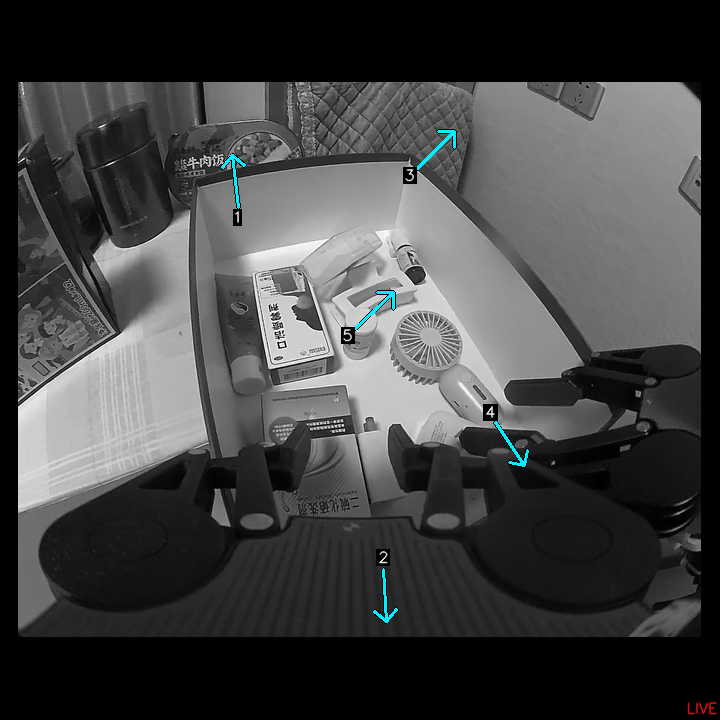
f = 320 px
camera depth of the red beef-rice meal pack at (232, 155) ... 358 mm.
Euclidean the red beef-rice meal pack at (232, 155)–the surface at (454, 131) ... 472 mm.
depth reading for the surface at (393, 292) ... 307 mm.
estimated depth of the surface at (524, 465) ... 80 mm.
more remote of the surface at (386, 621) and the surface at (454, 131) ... The surface at (454, 131).
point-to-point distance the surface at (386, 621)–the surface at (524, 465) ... 65 mm.
